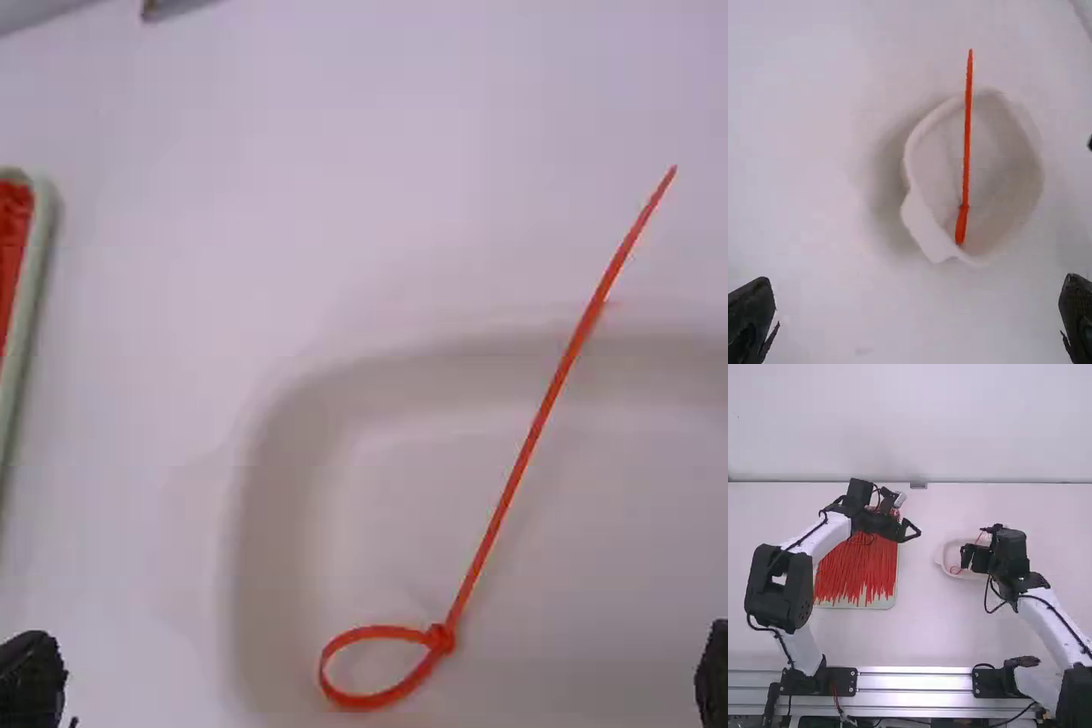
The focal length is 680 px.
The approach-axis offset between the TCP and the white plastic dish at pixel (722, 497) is 10.8 cm.
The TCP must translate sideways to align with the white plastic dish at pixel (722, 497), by 10.6 cm to the right.
